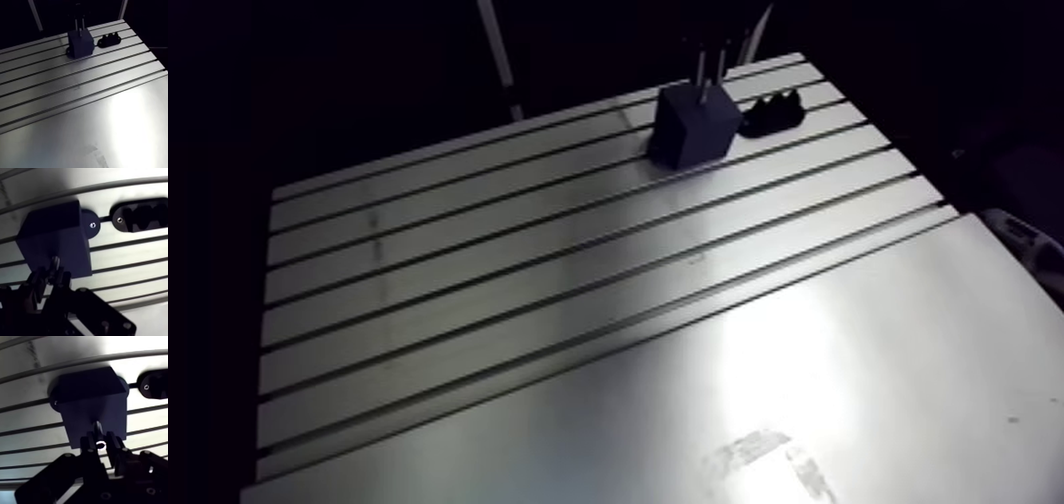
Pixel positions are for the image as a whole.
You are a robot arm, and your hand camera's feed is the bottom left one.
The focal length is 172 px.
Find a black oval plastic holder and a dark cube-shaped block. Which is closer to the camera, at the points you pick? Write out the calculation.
Black oval plastic holder: pixel (165, 382), depth ≈ 21.4 cm
Dark cube-shaped block: pixel (91, 394), depth ≈ 18.2 cm
Compare the depths: 18.2 < 21.4
Closer: dark cube-shaped block
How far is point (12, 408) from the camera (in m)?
0.273
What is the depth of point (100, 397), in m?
0.177
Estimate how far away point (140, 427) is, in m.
0.298
